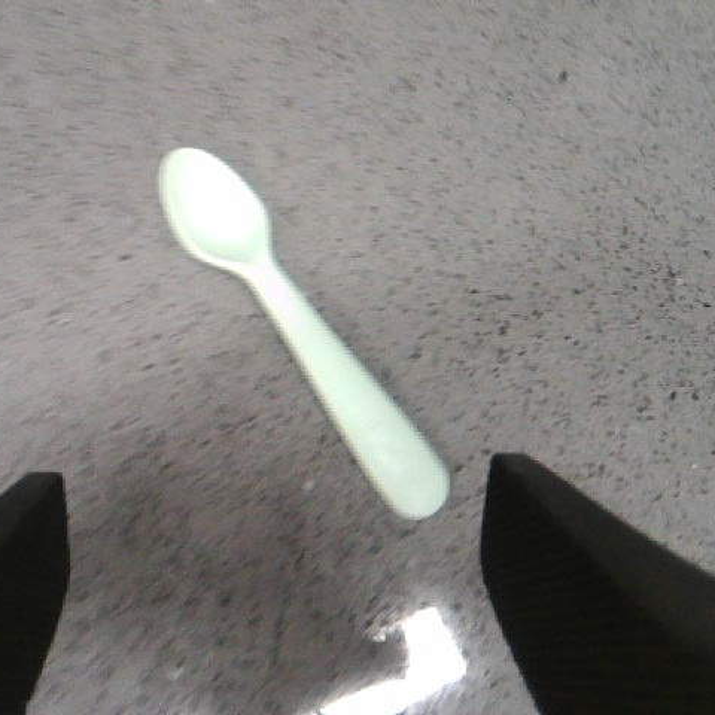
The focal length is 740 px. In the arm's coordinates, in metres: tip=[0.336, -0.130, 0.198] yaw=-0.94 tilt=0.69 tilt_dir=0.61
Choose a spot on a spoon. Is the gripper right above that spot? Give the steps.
Spoon: at (218, 216)
Where the gripper would land: (256, 536)
Error right in the image ≈ -0.016 m
Error up in the image ≈ 0.115 m
Image right, in the arm's axes = (cos(yaw), sin(yaw)) = (cos(-0.94), sin(-0.94)) = (0.590, -0.808)
Image up, in the arm's axes = (-sin(yaw), cos(yaw)) = (0.808, 0.590)
Move = error right * image right + error up * image up = -0.016 * (0.590, -0.808) + 0.115 * (0.808, 0.590) = (0.083, 0.081) m
Target = tip + move = (0.336, -0.130) + (0.083, 0.081) = (0.419, -0.049) m
Distance to move = sqrt(0.083^2 + 0.081^2) = 0.116 m
Lined up (within 0.02 m)? 0.116 >= 0.02, so no
